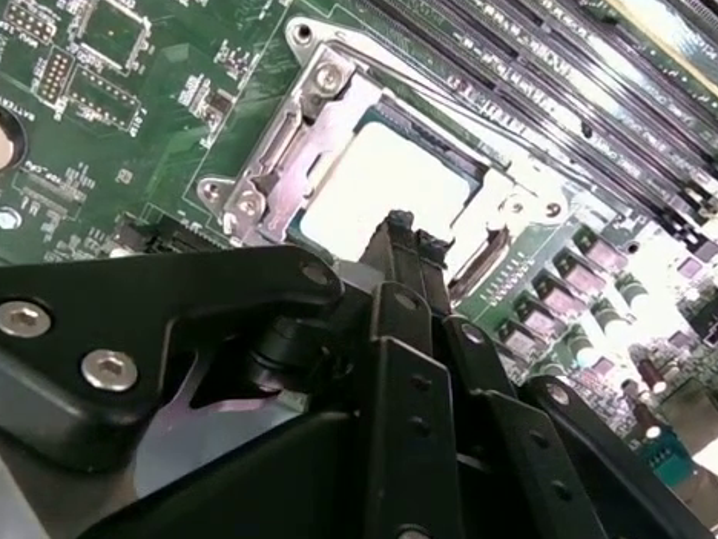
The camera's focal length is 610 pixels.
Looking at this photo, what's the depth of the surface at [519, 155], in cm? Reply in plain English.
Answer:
The camera sees the surface at [519, 155] at a depth of 19 centimeters.
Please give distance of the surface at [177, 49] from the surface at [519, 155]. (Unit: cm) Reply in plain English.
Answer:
Taking depth into account, the surface at [177, 49] and the surface at [519, 155] are 11 centimeters apart.
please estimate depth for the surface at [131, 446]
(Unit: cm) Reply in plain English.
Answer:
Looking through the camera, the surface at [131, 446] is about 7 centimeters away.
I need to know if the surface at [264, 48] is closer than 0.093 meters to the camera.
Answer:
No.
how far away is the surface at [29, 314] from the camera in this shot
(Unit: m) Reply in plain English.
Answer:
The distance between the lens and the surface at [29, 314] is 0.07 meters.
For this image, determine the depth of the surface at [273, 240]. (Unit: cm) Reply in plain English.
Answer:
From the viewpoint of this photo, the surface at [273, 240] is 20 centimeters away.
